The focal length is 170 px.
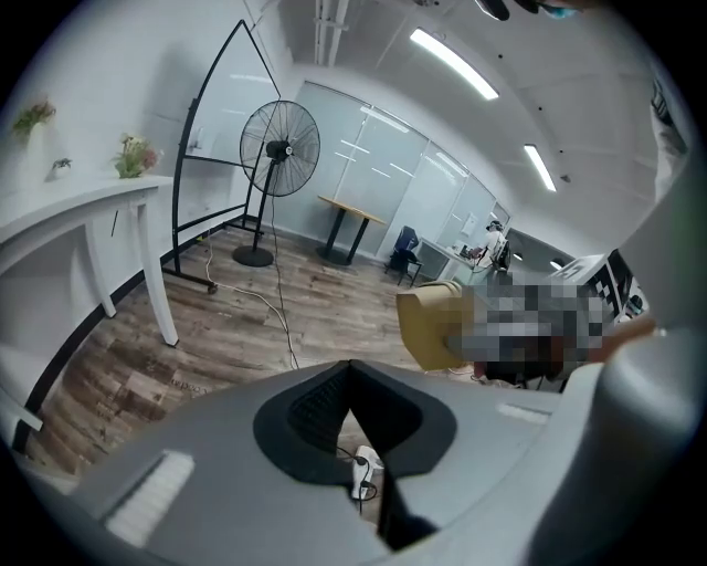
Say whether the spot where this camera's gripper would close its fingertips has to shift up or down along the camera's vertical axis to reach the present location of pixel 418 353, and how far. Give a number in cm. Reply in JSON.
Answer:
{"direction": "down", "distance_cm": 3.9}

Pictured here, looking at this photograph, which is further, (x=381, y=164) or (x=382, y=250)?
(x=382, y=250)

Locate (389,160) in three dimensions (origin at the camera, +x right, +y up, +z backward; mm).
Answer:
(635, 2011, -2393)

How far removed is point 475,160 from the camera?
253.1 cm

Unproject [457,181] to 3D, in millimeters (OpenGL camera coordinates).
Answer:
(2145, 2005, -2731)

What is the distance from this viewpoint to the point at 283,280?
1.463m

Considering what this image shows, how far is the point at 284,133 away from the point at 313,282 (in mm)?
1379

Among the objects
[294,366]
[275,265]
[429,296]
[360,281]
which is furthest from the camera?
[360,281]

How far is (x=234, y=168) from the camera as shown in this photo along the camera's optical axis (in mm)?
1551

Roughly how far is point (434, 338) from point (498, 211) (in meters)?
5.119

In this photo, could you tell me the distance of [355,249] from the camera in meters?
2.465

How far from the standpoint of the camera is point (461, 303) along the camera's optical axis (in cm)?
16.3

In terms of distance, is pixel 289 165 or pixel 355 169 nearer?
pixel 289 165

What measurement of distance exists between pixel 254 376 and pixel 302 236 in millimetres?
2461

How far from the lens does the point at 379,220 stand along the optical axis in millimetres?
1988

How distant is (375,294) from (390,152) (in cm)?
235.6

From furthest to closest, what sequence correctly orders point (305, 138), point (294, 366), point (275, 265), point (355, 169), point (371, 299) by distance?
point (355, 169) > point (371, 299) > point (275, 265) > point (305, 138) > point (294, 366)

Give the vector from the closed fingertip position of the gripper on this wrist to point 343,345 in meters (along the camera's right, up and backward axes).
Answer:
(-0.064, -0.385, -0.984)

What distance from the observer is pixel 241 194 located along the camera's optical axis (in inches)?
79.02

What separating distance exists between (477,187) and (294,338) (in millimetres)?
4360

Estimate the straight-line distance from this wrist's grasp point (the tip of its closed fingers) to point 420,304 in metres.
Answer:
0.102

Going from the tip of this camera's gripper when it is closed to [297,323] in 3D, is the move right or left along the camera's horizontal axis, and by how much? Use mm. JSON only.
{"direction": "left", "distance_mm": 378}

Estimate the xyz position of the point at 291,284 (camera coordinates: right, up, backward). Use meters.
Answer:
(-0.544, -0.030, -1.458)

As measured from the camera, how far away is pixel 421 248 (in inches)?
130.36

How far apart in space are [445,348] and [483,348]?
0.142ft

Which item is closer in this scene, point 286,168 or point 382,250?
point 286,168

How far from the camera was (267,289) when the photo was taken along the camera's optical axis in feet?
4.169
